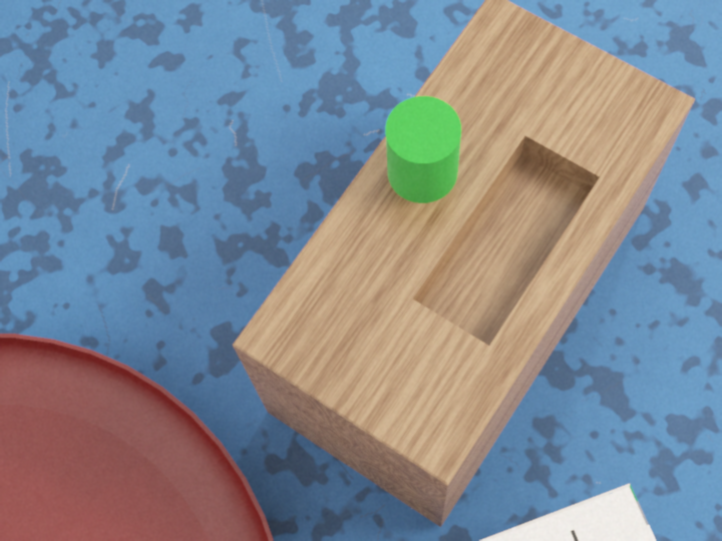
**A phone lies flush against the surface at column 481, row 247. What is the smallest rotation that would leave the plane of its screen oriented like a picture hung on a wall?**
90°

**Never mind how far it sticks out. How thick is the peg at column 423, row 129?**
2.0 centimetres

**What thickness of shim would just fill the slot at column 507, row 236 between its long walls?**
2.4 centimetres

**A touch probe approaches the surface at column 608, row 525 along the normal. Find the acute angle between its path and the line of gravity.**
0°

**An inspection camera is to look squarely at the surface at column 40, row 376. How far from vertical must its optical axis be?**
25°

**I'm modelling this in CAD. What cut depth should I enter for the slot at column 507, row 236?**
1.2 centimetres

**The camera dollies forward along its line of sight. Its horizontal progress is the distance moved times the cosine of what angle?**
69°

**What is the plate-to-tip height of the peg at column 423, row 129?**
2.5 centimetres

